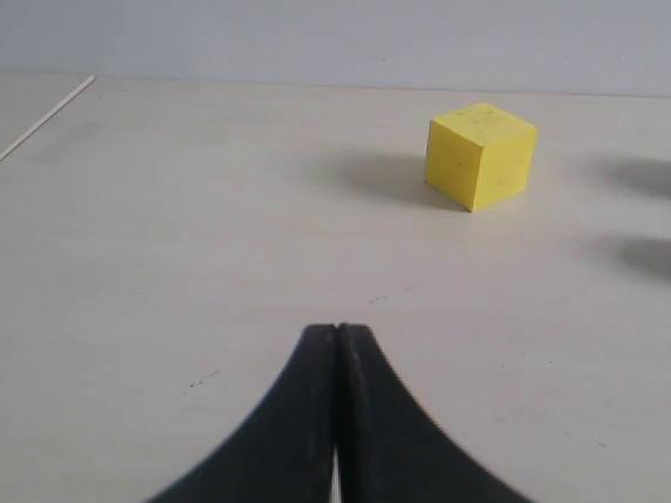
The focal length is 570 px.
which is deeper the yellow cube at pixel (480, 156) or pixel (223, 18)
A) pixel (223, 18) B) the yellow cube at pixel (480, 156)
A) pixel (223, 18)
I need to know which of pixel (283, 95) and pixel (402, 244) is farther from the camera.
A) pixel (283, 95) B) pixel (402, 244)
A) pixel (283, 95)
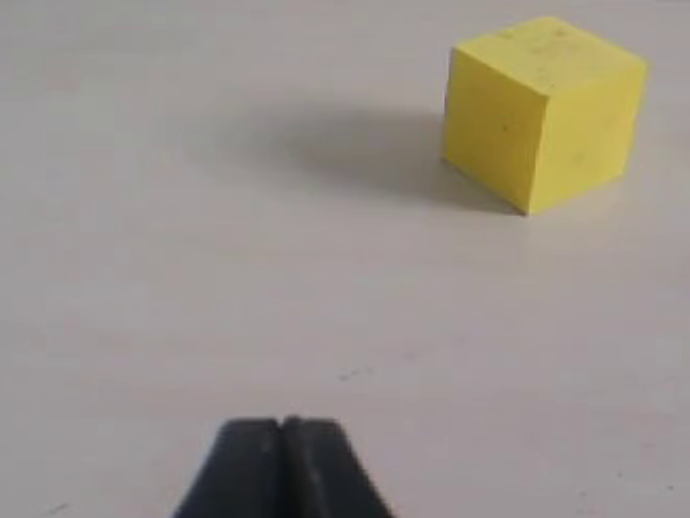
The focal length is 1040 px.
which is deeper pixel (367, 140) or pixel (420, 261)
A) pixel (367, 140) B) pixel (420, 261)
A) pixel (367, 140)
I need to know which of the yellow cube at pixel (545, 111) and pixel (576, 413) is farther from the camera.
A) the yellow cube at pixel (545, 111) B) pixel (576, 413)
A) the yellow cube at pixel (545, 111)
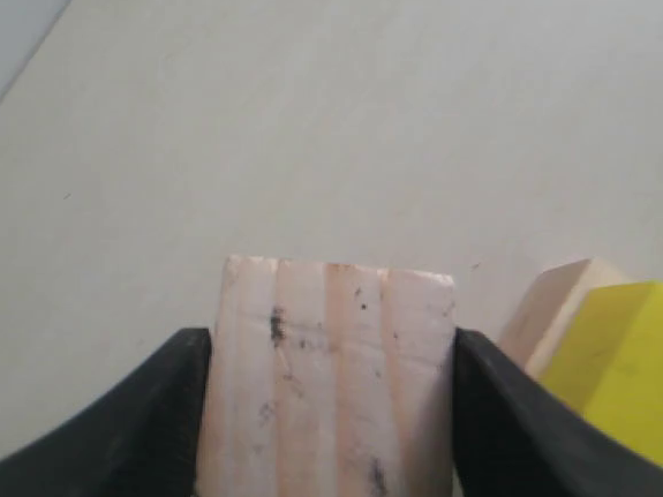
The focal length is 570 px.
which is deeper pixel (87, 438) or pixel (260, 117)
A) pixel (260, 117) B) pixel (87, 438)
A) pixel (260, 117)
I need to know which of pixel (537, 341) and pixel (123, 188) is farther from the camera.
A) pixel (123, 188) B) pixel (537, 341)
A) pixel (123, 188)
